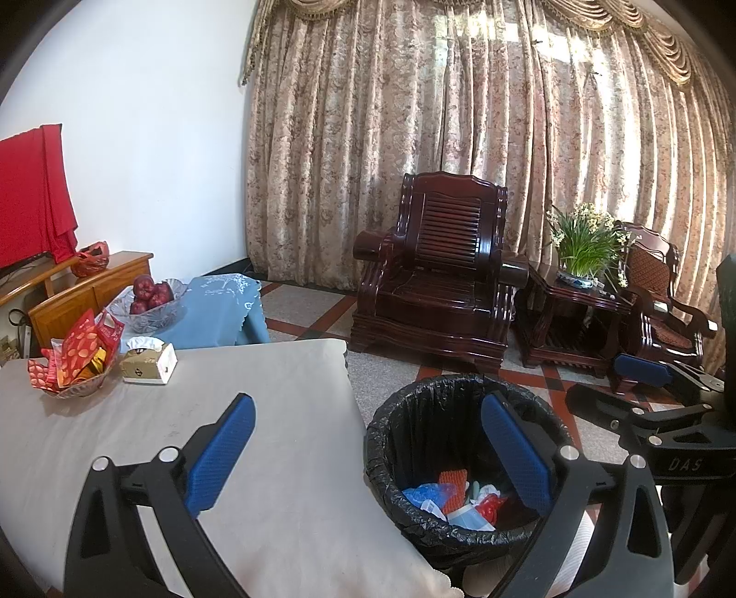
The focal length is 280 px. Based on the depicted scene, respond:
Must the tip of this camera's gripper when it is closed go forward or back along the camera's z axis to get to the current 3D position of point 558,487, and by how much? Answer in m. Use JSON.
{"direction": "back", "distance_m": 0.073}

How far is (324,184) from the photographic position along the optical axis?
6.628 ft

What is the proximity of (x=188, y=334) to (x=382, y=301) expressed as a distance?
92.3 cm

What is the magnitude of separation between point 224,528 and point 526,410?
0.52 meters

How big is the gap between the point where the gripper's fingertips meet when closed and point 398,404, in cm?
33.3

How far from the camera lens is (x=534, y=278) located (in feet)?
4.72

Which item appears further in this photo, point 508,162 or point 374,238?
point 508,162

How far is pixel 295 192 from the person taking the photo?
2137 mm

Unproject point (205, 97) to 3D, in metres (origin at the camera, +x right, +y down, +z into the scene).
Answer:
(-1.330, -1.761, 1.500)

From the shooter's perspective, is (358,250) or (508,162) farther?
(508,162)

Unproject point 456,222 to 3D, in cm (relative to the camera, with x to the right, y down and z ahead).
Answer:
(56.5, -58.0, 168.4)

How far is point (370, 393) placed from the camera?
4.020 ft

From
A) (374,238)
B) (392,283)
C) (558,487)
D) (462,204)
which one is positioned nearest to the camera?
(558,487)

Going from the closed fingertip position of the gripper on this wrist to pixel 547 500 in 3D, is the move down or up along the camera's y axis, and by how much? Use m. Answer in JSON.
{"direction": "down", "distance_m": 0.021}

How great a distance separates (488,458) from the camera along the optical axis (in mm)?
497

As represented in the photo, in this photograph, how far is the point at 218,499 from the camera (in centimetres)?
27.5

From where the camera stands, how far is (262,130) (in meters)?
2.02

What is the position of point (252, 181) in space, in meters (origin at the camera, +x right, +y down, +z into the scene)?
(-1.056, -1.196, 2.217)

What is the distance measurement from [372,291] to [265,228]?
4.927 feet

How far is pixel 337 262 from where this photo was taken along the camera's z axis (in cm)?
223.0

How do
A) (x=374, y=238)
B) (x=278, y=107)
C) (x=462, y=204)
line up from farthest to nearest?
1. (x=278, y=107)
2. (x=462, y=204)
3. (x=374, y=238)

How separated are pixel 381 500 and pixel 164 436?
1.185 ft

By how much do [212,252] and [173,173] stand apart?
2.688 feet

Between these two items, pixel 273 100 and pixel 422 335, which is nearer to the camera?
pixel 422 335

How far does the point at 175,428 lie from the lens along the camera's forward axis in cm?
36.8

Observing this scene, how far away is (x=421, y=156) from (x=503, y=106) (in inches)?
28.64

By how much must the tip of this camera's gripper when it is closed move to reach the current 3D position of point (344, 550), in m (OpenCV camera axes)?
(-0.028, 0.239, 0.110)
